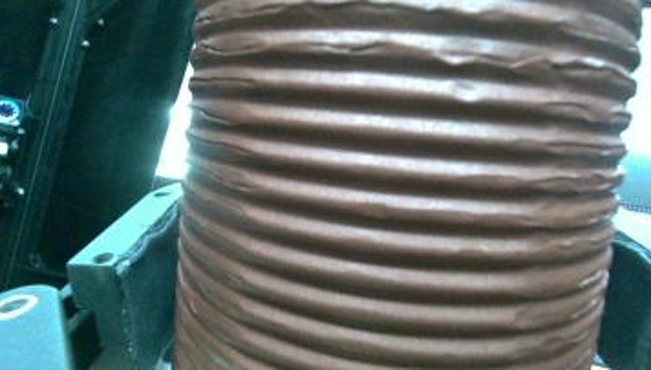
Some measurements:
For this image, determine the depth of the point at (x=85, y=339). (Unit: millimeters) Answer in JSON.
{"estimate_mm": 63}
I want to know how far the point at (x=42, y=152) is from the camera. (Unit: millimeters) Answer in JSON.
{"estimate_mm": 1138}
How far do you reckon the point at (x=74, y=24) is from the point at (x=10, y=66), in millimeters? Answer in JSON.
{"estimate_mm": 211}
